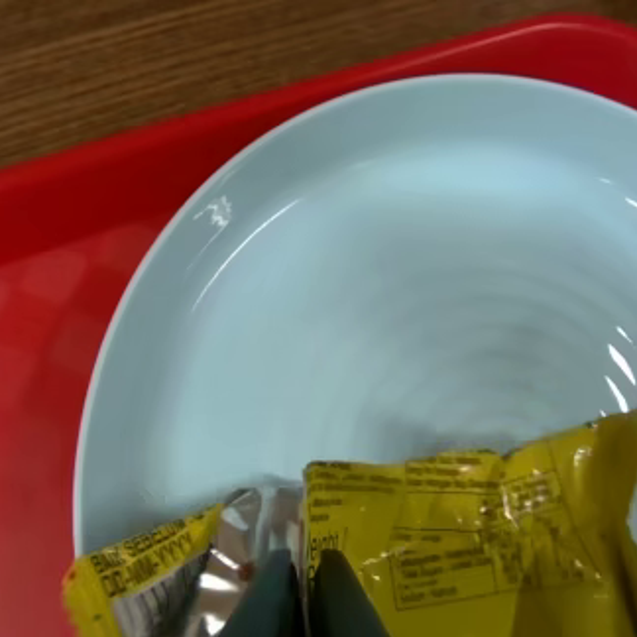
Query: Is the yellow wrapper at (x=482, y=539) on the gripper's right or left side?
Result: Right
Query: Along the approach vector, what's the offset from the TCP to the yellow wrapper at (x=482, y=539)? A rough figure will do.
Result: 2 cm
